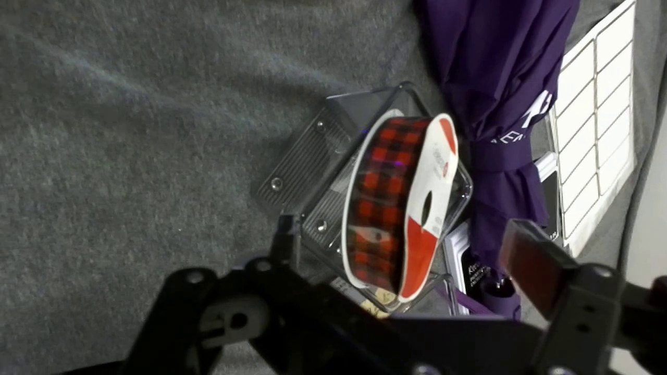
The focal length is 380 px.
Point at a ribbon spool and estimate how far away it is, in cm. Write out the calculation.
Position in the image: (399, 189)
Edges: (376, 286), (416, 118)
Size in pixels = √((416 - 376)² + (286 - 118)²) = 173 px
Physical size ≈ 8.0 cm
Distance = focal length × physical size / size in pixels = 380 × 8.0 / 173 = 17.6 cm
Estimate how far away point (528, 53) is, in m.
0.260
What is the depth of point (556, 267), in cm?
12.5
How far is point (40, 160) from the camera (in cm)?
17.5
